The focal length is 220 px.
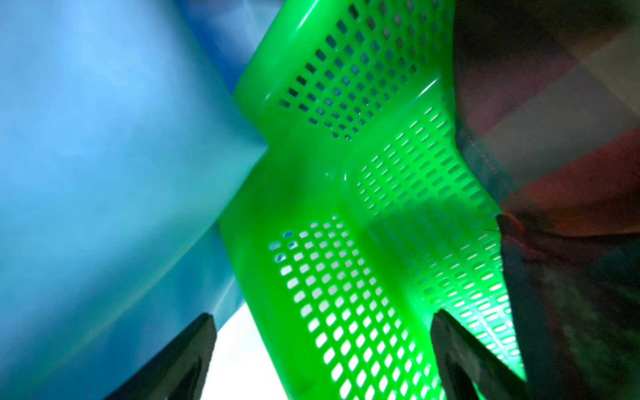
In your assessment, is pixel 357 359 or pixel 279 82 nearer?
pixel 279 82

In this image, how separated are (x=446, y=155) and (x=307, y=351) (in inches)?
6.16

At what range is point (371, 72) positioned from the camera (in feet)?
0.461

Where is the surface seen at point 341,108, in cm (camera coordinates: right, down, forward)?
(1.5, -5.5, 15.1)

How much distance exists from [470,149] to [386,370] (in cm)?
15.3

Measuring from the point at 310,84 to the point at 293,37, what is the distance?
0.087 feet

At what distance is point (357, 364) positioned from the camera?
148 mm

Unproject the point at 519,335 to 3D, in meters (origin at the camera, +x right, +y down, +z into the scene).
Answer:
(0.066, 0.043, 0.074)

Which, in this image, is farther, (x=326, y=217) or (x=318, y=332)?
(x=326, y=217)

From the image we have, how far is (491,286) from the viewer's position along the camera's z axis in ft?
0.519

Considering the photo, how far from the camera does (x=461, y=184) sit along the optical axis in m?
0.162

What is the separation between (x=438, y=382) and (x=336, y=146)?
181 mm

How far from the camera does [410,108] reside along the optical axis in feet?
0.554

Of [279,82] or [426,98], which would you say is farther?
[426,98]

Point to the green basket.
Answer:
(346, 194)

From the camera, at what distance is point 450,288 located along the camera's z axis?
17.2 centimetres

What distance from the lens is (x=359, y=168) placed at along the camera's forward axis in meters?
0.193

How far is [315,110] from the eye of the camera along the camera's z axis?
14.2cm
